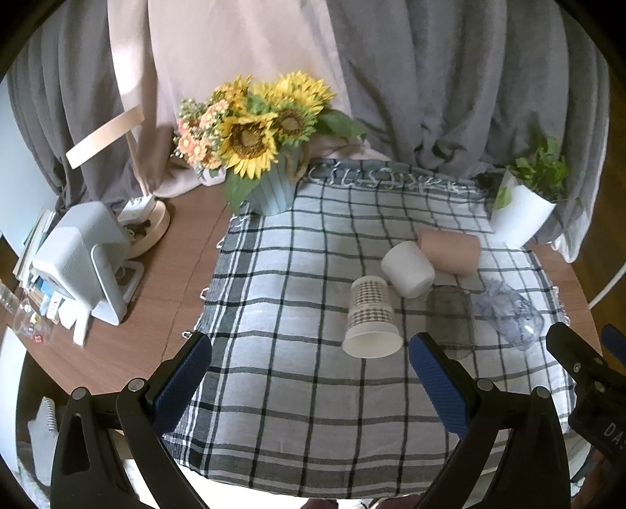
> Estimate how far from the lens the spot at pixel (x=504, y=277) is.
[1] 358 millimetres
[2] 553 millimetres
[1]
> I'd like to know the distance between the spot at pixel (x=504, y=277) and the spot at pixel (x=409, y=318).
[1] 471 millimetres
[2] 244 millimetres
[2]
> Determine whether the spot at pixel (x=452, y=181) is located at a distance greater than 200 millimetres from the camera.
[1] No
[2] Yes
[2]
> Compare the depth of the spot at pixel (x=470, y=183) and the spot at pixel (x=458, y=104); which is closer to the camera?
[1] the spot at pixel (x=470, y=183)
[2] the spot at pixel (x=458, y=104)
[2]
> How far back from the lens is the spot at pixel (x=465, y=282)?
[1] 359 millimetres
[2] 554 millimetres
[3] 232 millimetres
[1]
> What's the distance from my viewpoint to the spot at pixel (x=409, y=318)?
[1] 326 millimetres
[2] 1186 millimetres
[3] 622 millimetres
[1]
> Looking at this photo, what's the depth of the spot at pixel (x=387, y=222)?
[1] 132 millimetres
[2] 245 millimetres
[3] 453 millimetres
[3]
